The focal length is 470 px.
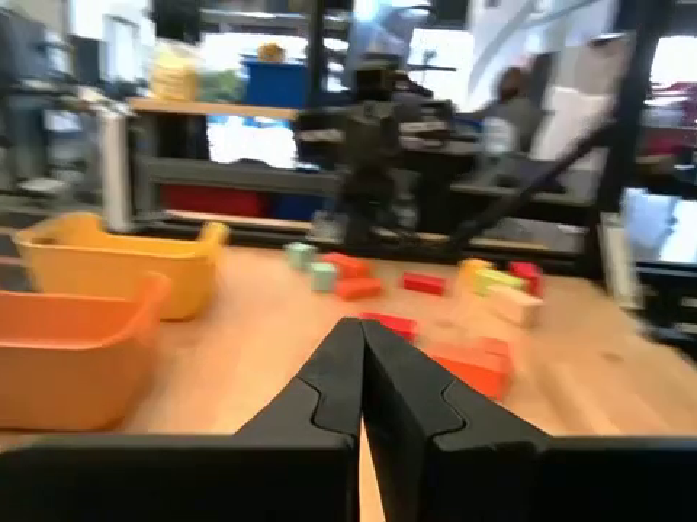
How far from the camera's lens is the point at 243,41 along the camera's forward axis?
7.943 ft

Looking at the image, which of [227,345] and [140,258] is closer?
[227,345]

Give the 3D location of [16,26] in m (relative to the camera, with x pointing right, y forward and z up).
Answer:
(-2.397, 3.210, 1.696)

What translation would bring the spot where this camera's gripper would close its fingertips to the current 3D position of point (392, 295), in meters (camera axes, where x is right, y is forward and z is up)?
(0.053, 0.492, -0.023)

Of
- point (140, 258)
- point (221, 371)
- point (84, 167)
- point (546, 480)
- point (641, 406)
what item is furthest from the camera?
point (84, 167)

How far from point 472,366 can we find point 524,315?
15.5cm

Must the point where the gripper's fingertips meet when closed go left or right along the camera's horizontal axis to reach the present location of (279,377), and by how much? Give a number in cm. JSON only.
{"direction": "left", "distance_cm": 6.1}

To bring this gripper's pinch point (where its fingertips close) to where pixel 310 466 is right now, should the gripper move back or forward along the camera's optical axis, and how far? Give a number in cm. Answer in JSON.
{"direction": "back", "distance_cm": 7.6}

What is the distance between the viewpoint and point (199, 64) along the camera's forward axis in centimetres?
218.0

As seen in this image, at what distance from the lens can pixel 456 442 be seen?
5.7cm

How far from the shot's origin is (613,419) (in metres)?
0.398

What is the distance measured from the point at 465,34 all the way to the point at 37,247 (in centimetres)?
261.2

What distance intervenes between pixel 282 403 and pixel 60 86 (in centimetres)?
425.9

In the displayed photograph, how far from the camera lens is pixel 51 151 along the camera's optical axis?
3.709m

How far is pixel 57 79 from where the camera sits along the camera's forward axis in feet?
11.230

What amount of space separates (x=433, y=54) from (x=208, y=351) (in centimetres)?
263.4

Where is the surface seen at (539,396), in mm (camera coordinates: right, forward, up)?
(167, 425, -120)

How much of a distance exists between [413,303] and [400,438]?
0.519 metres

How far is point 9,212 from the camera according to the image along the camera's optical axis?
3.084 m

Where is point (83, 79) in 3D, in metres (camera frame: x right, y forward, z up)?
(-2.048, 3.478, 1.409)

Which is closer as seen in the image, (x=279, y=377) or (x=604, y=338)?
(x=279, y=377)

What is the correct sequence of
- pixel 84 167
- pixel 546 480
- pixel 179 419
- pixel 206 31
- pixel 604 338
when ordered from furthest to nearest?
pixel 84 167 > pixel 206 31 > pixel 604 338 > pixel 179 419 > pixel 546 480

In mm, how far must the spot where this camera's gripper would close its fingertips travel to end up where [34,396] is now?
305

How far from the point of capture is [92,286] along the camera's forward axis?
1.575 ft

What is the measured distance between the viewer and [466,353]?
45.8 centimetres

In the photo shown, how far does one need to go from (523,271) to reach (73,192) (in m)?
3.817
